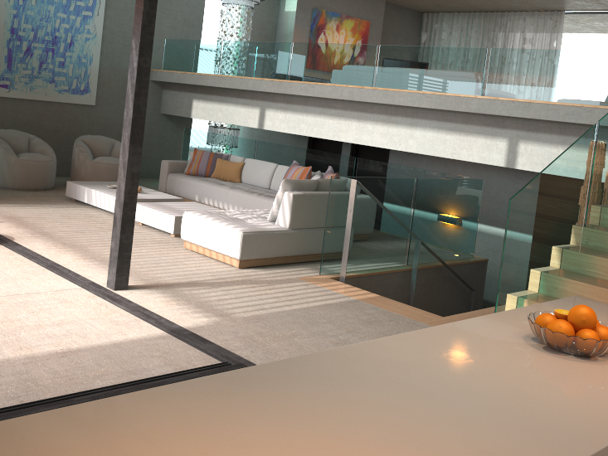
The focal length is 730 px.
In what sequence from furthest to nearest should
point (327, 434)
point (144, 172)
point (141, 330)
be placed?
point (144, 172) > point (141, 330) > point (327, 434)

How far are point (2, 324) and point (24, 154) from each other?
6065 mm

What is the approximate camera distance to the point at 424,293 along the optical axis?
27.4 feet

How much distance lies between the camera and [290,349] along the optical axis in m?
5.01

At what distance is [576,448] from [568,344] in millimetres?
715

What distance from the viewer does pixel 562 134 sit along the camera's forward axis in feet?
25.4

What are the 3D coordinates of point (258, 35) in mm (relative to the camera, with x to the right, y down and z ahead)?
(-919, -3857, 14409)

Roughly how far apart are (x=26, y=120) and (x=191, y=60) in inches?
112

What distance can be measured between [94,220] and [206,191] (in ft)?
6.26

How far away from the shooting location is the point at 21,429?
61.1 inches

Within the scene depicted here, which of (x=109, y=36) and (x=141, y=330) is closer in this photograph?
(x=141, y=330)

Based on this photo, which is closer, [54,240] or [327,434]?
[327,434]

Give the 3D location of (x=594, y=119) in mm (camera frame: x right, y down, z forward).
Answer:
(2900, -1075, 7174)

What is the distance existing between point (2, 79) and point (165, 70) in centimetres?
283

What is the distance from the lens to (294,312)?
5.89 meters

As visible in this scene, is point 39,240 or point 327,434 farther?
point 39,240

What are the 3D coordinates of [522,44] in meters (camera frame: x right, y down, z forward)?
(4.85, -4.07, 15.84)

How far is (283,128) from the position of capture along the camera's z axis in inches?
429

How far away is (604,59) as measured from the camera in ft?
23.8

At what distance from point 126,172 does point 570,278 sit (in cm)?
358

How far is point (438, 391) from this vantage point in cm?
201

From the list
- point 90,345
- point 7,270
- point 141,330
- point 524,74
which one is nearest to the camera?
point 90,345

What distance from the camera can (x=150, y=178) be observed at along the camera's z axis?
13.4 meters
